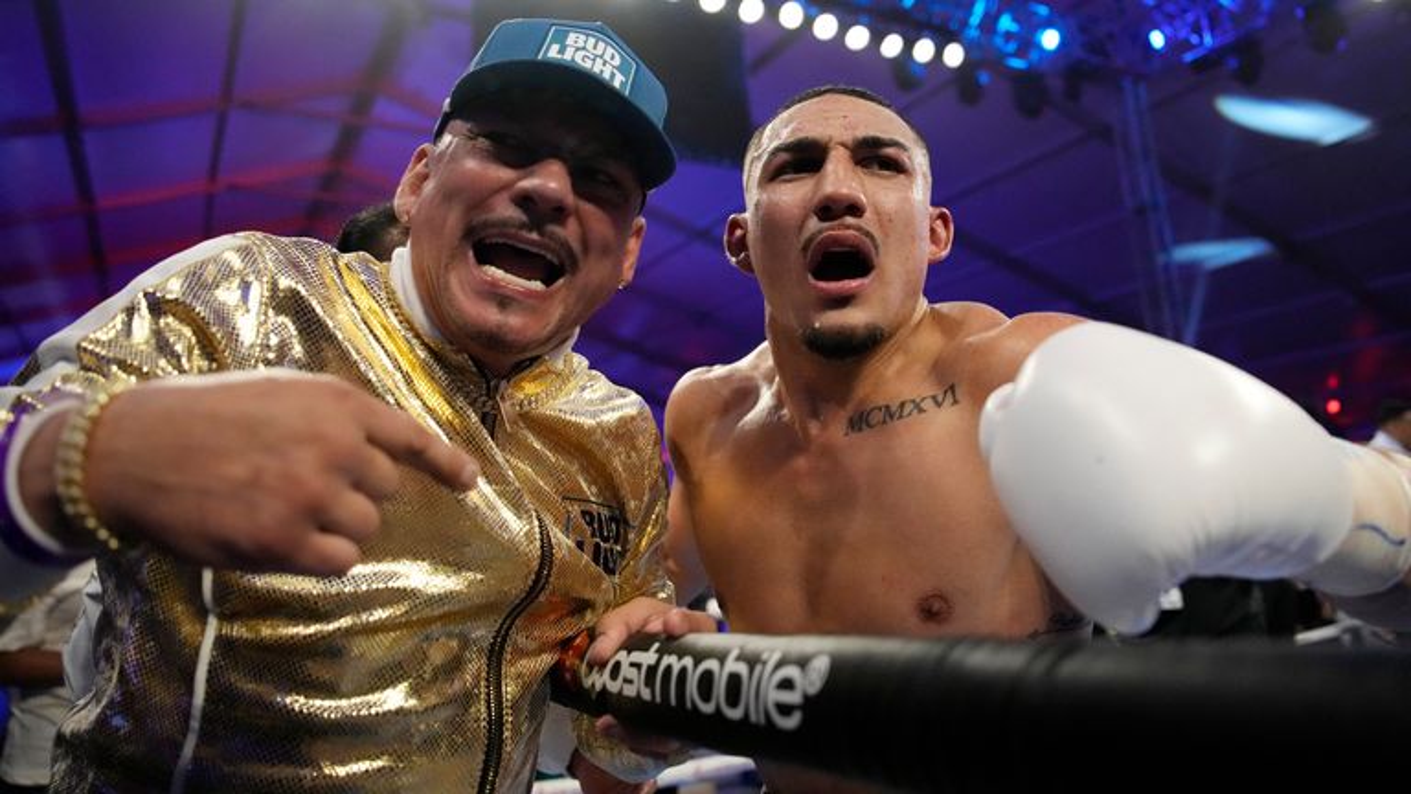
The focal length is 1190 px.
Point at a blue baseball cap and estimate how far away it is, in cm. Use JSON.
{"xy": [579, 78], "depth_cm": 97.7}
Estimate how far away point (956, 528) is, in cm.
111.4
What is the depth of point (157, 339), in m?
0.845
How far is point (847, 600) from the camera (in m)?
1.140
